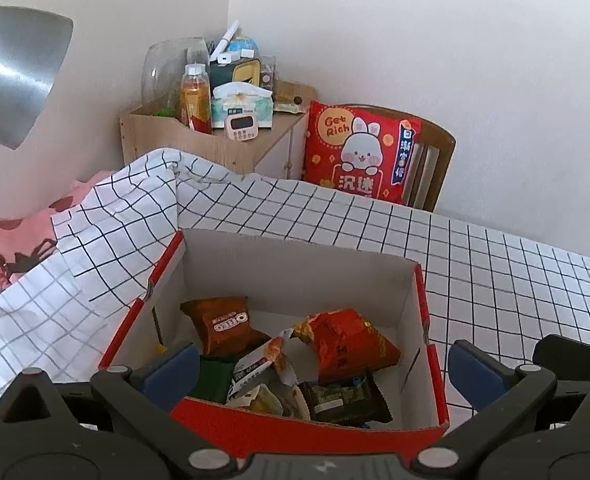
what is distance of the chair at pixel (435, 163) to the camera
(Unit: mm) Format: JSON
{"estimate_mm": 1175}
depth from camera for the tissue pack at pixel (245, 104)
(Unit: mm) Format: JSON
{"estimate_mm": 894}
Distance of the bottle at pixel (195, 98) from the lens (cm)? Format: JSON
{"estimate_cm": 75.4}
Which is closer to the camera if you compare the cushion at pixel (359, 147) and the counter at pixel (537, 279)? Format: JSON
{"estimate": "counter"}
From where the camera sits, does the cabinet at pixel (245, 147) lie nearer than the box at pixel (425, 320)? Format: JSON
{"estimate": false}
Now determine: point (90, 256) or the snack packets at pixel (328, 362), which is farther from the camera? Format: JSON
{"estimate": "point (90, 256)"}
